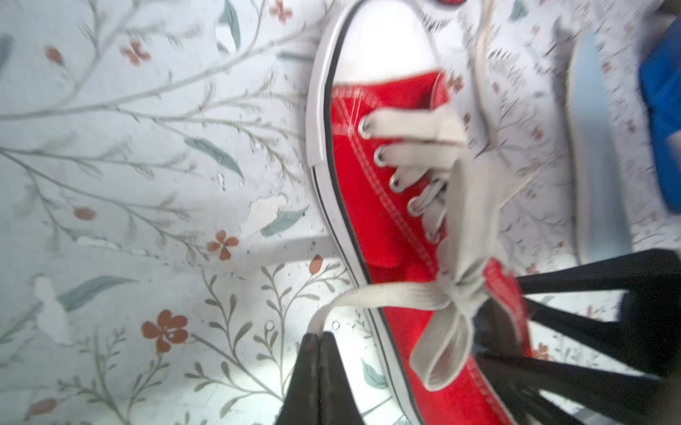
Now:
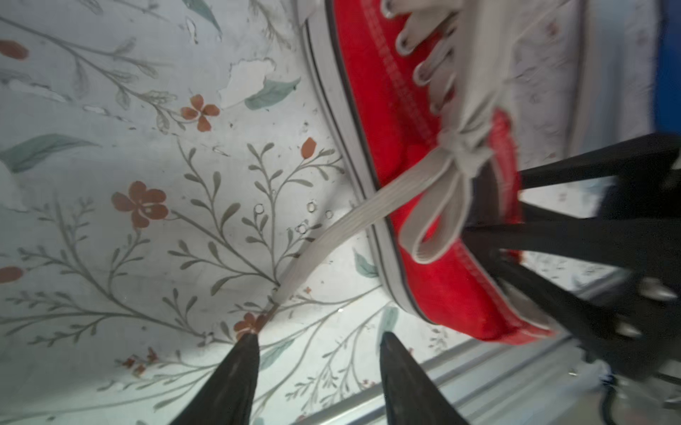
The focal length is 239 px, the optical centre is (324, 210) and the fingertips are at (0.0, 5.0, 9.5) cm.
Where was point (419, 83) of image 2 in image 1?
[413, 213]
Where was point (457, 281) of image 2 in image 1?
[471, 409]
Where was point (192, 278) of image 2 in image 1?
[204, 400]
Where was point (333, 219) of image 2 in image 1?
[340, 329]
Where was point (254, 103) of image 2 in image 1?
[268, 231]
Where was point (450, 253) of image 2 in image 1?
[462, 376]
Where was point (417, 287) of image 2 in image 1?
[427, 413]
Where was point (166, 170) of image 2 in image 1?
[190, 297]
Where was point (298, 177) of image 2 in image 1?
[306, 292]
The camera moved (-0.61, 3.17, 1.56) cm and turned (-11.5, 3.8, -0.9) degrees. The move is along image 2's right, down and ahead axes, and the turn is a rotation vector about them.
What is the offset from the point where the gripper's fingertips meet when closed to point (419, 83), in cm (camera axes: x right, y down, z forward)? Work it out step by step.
Same point in image 1: (413, 213)
Lens distortion: small
Without the rotation = (413, 213) rotated by (11.5, -3.8, 0.9) degrees = (397, 166)
Disparity in y = 166 − 83 = 83 px
Pixels from centre = 166 − 210 = -44 px
Depth = (focal length × move down − pixels from centre × move ahead) ÷ disparity = (239 × 3.17 − (-44) × 1.56) ÷ 83 = (757.63 − (-68.64)) ÷ 83 = 826.27 ÷ 83 = 10.0 cm
Right of the camera ≈ 4.0 cm
Down from the camera ≈ -5.0 cm
From the fingertips = (right, down, depth) − fingertips = (4.0, -5.0, 10.0) − (0.0, 5.0, 9.5) = (4.0, -10.0, 0.5) cm
Between the fingers? no
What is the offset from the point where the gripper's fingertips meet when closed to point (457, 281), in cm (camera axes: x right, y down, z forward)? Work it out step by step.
Same point in image 1: (471, 409)
Lens distortion: small, but non-square pixels can throw off triangulation
Depth ≈ 10.8 cm
Right of the camera ≈ 6.1 cm
Down from the camera ≈ 3.0 cm
From the fingertips = (right, down, depth) − fingertips = (6.1, 3.0, 10.8) − (0.0, 5.0, 9.5) = (6.1, -2.0, 1.3) cm
Between the fingers? no
